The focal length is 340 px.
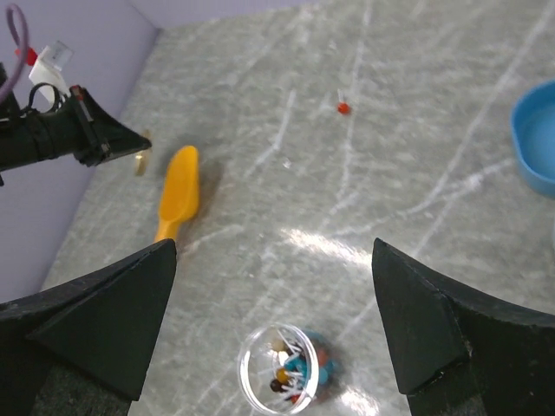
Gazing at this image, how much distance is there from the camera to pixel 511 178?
32.9 centimetres

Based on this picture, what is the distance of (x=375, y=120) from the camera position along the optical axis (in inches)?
16.90

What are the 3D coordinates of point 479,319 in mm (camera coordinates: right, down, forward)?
(39, 23, 68)

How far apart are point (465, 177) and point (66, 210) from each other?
0.806 metres

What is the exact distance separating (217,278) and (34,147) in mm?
280

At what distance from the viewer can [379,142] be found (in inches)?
16.35

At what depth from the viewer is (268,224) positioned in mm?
463

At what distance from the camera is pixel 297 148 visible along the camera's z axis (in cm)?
47.9

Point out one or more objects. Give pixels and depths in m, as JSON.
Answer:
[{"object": "candies", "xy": [299, 374], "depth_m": 0.346}, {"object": "lid", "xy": [140, 163], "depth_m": 0.591}]

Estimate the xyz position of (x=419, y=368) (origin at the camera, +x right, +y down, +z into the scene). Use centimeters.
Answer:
(3.9, 4.6, 9.6)

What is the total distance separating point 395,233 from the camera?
371mm

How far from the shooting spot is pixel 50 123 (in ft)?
1.387

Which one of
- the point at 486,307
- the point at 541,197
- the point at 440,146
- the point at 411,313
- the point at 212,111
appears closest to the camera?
the point at 486,307

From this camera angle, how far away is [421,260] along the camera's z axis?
348mm

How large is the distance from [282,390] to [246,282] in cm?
14.2

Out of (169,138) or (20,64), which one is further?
(169,138)

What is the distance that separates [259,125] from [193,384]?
379 mm

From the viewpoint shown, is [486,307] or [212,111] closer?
[486,307]
